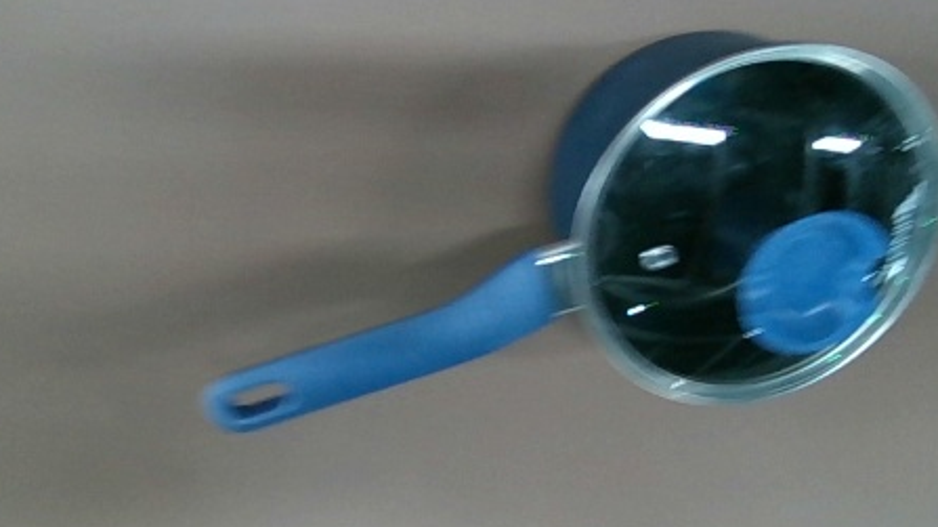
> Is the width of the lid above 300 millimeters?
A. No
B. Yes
A
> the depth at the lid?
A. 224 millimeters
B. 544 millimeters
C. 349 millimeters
C
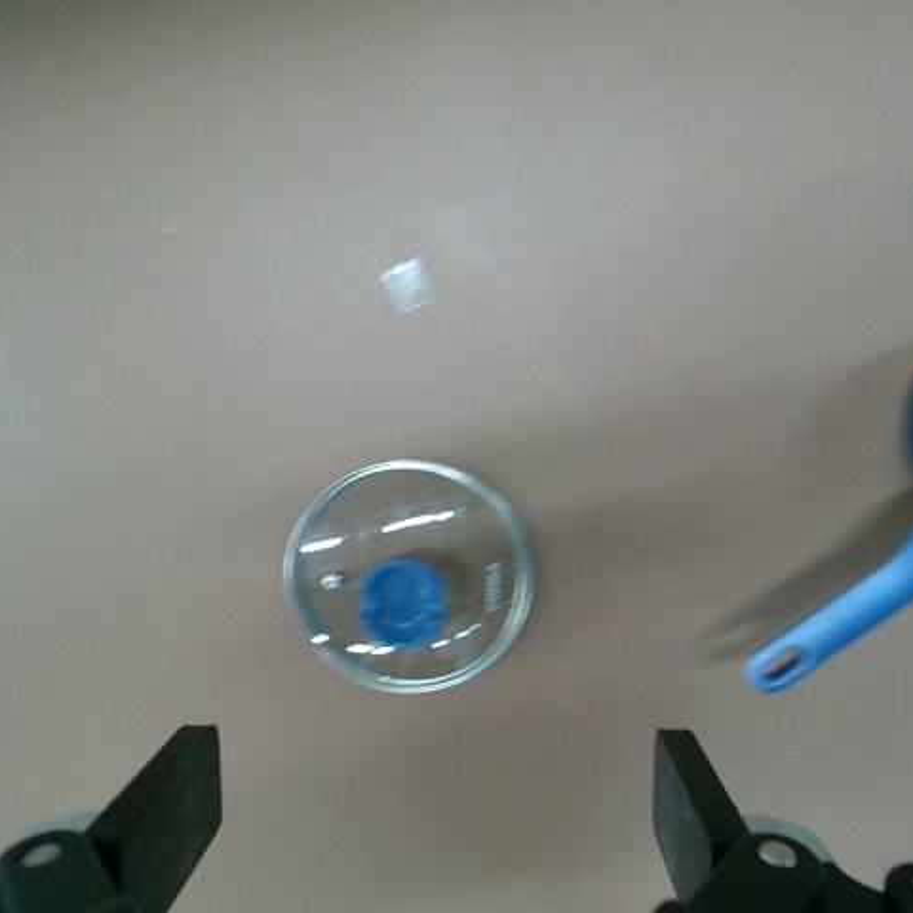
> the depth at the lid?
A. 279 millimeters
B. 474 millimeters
B
